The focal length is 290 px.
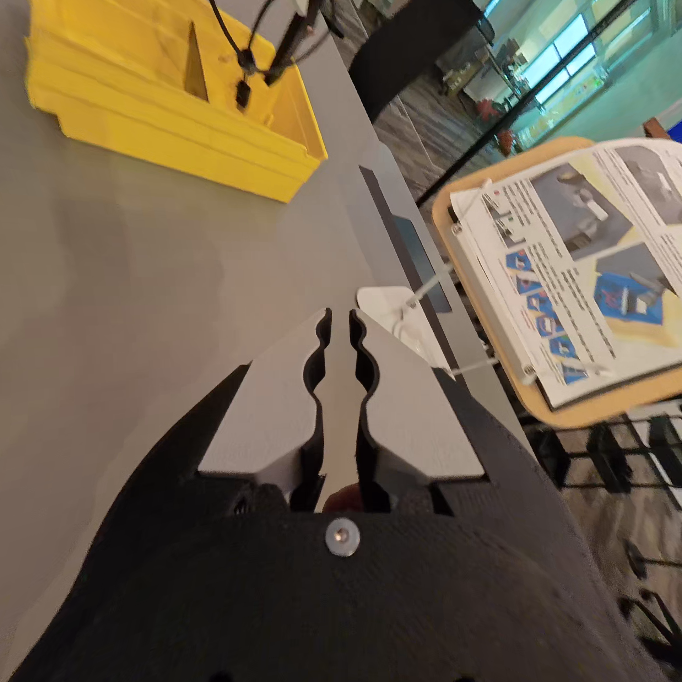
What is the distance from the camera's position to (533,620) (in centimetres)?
4.1

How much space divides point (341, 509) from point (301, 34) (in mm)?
493

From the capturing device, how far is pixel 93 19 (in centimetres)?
35.7

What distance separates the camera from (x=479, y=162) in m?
4.483

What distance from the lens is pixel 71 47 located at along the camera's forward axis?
23.8cm

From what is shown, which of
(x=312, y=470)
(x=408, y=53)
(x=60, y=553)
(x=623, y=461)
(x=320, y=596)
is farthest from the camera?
(x=623, y=461)

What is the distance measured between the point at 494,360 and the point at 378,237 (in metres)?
0.345

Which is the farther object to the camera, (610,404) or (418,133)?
(418,133)

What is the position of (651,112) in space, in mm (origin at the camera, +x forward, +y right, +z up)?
(3593, 3896, 2874)

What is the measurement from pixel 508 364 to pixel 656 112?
5700 millimetres

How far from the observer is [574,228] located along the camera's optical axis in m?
0.356

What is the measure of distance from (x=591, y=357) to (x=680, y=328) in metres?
0.098

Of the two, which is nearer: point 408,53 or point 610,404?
point 610,404

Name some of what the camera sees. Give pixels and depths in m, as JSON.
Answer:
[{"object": "bin", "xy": [177, 136], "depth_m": 0.326}, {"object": "instruction sheet", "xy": [575, 281], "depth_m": 0.347}]

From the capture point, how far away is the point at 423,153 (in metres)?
3.113

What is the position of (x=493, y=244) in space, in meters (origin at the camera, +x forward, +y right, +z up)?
(0.363, 0.193, 0.122)

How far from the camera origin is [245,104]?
0.432 metres

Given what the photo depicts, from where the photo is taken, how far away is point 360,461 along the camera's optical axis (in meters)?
0.337
